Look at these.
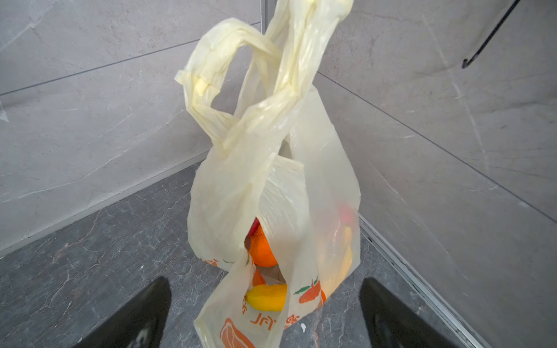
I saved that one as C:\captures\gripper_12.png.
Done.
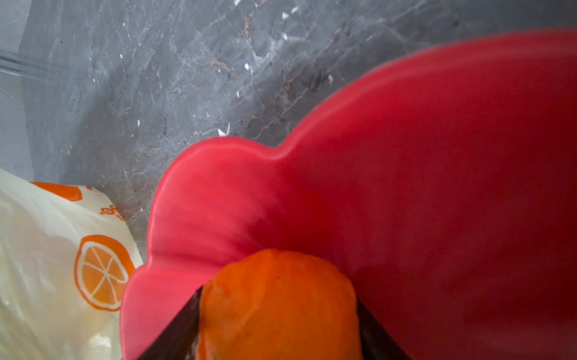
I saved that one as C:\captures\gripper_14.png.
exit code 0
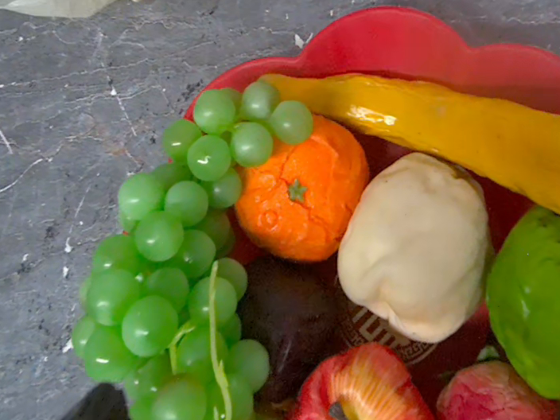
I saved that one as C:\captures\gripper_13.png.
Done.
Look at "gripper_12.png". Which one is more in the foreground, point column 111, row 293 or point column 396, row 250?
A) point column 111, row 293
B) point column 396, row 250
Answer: A
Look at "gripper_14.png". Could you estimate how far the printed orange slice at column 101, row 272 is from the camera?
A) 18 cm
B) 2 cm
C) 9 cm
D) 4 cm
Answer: A
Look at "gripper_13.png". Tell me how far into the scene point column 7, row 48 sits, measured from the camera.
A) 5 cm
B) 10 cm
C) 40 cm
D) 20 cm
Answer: C
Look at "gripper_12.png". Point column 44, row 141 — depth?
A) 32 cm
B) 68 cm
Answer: A
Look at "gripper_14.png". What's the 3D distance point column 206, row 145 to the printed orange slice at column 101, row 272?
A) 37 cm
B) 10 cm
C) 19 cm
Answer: C
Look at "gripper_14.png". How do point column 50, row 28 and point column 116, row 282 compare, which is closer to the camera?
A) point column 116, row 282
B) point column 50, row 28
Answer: A
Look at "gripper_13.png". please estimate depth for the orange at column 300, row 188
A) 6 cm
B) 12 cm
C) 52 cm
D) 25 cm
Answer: D
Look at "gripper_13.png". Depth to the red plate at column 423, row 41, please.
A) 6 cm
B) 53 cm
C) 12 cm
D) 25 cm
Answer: D
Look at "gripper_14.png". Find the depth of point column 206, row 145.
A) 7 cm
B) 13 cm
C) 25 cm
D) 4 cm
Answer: A
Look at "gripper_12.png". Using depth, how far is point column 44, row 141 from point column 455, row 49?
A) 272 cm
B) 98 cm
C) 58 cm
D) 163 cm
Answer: C
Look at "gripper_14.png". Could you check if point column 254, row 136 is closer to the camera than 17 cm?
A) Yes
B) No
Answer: A
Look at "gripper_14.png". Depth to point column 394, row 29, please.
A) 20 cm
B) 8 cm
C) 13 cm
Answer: B
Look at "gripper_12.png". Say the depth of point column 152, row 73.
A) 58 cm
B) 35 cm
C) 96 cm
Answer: B
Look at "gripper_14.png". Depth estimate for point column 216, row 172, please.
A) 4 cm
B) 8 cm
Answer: B
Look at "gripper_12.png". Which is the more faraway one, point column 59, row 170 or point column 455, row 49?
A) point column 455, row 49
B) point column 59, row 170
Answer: B
